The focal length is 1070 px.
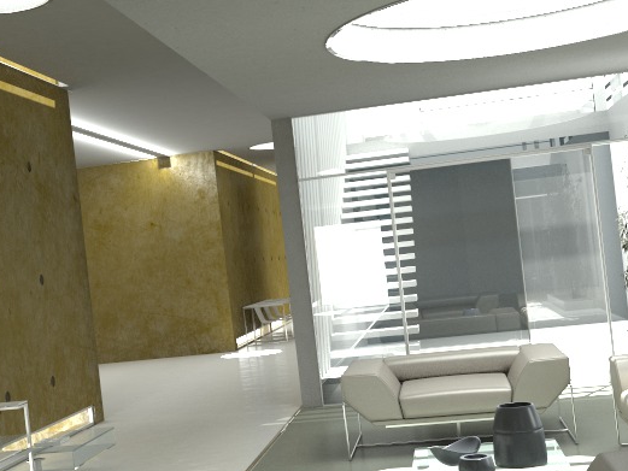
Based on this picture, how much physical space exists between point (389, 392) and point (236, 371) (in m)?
7.05

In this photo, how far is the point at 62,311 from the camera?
962cm

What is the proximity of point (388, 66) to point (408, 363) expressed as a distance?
2161 millimetres

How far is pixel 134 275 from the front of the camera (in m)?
17.5

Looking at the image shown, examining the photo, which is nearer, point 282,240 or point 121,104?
point 121,104

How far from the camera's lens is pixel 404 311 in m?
9.80

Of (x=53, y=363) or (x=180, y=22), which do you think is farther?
(x=53, y=363)

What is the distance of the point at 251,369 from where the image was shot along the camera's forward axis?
1410 centimetres

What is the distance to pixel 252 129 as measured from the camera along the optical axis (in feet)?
50.3

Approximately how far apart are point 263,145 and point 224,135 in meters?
2.52

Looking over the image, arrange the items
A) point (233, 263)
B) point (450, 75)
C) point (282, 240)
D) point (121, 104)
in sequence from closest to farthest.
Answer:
1. point (450, 75)
2. point (121, 104)
3. point (233, 263)
4. point (282, 240)

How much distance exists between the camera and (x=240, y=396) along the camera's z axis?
36.9 ft

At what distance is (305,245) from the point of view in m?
9.96

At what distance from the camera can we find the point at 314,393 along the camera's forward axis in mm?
9954

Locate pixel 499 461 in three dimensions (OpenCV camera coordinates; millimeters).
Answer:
(946, 1163, 5551)

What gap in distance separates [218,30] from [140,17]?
65cm

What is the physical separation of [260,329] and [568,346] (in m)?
11.0

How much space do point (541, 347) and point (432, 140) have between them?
2.81 meters

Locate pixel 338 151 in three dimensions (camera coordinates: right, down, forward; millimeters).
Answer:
(215, -776, 9944)

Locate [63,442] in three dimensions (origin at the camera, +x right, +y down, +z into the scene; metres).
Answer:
(-1.72, 1.42, 7.18)

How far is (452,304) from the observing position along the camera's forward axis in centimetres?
978

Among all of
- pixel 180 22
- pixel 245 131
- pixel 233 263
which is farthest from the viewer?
pixel 233 263

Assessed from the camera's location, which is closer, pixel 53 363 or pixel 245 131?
pixel 53 363
